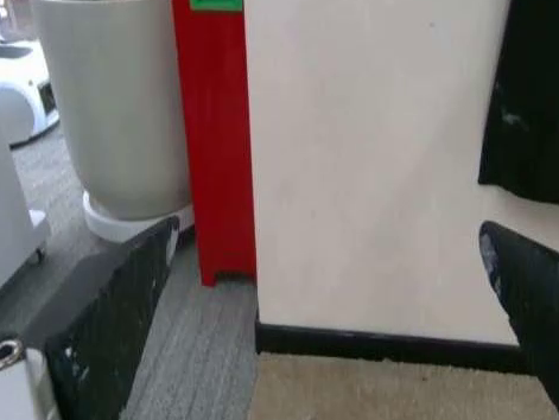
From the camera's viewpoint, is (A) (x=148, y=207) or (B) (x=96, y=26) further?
(A) (x=148, y=207)

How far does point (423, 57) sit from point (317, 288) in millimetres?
364

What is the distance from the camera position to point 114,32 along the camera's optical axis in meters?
0.798

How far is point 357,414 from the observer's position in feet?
2.270

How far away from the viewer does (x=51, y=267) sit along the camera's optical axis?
1041mm

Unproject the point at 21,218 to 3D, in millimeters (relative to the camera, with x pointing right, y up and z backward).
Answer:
(-633, -17, -964)

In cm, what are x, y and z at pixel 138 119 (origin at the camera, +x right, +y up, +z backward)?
(-30.9, 14.9, -86.3)

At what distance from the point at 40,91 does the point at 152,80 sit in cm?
106.9

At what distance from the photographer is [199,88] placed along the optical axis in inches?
30.54

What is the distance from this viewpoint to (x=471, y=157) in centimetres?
60.7

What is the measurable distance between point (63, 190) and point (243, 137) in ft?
2.832

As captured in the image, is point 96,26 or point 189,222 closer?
point 96,26

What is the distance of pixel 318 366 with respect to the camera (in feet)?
2.531

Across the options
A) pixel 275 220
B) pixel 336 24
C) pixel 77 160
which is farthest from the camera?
pixel 77 160

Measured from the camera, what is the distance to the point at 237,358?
80.0cm

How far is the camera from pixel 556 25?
49.8 cm

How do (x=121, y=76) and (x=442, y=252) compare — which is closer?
(x=442, y=252)

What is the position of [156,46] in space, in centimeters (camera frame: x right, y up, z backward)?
(-25.7, 25.6, -82.4)

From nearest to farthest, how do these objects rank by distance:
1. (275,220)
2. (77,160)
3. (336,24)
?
(336,24)
(275,220)
(77,160)

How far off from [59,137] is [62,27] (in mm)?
983

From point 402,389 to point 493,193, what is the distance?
0.321 metres

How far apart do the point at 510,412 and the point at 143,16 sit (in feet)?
3.025

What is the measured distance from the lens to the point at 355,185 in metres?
0.656
